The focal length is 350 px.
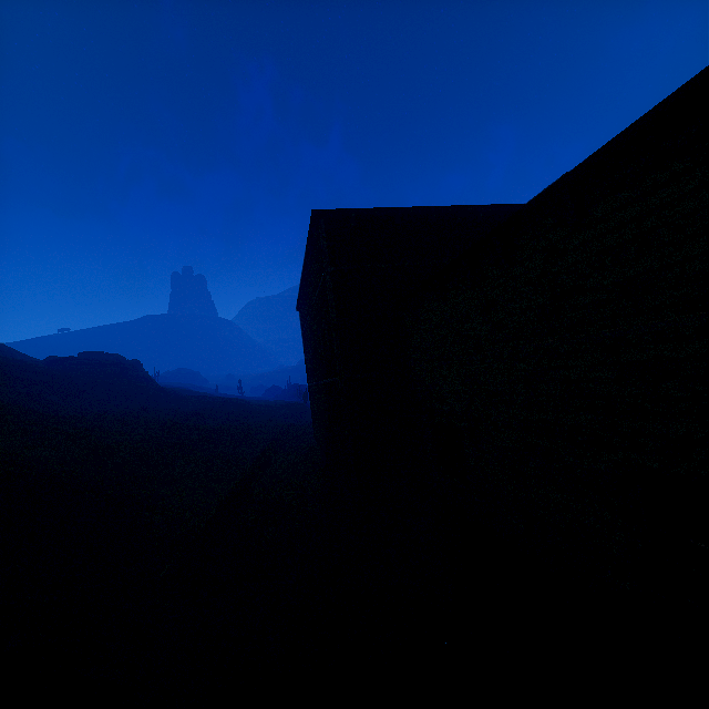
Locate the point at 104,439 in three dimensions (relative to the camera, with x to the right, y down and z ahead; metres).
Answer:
(-15.05, 5.11, 21.36)

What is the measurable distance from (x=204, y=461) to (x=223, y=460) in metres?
1.76

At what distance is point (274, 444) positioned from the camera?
1157 inches

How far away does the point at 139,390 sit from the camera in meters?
47.2

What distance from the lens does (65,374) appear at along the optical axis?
42.2 metres

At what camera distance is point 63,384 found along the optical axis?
3800cm

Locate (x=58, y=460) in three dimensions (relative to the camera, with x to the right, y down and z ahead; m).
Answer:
(-12.98, 4.63, 15.52)

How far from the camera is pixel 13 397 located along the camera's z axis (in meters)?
30.4

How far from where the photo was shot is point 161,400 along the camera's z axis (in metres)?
47.6

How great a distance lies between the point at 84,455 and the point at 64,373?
33816 millimetres

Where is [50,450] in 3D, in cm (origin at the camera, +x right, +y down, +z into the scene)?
(-1437, 453, 1675)

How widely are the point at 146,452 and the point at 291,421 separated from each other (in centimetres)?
2818

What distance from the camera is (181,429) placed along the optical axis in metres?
29.9

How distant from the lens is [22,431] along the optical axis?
61.3 feet

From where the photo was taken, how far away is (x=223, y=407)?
159ft
